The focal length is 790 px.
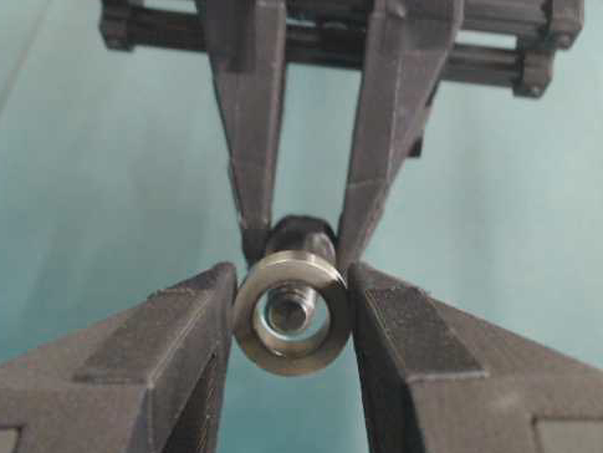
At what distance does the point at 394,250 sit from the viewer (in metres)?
0.340

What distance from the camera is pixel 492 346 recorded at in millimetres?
96

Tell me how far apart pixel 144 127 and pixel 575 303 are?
0.680 ft

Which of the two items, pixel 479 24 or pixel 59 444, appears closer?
pixel 59 444

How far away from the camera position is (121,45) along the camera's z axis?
0.217 m

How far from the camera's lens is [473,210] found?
36.2 centimetres

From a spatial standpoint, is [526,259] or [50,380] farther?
[526,259]

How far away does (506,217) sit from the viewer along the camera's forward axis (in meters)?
0.362

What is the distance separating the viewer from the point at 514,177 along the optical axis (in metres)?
0.380

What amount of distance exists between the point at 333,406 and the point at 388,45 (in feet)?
0.492

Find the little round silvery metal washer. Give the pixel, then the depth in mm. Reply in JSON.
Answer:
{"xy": [290, 311], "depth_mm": 156}

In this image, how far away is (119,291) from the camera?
12.10 inches

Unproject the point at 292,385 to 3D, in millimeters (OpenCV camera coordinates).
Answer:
(-3, 59, 291)

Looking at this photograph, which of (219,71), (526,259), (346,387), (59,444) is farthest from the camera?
(526,259)

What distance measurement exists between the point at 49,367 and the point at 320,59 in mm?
142

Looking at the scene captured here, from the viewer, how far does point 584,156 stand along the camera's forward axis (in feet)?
1.306

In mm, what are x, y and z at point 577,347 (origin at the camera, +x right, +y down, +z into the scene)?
(112, 49, 319)

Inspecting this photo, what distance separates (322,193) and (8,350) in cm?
14.8
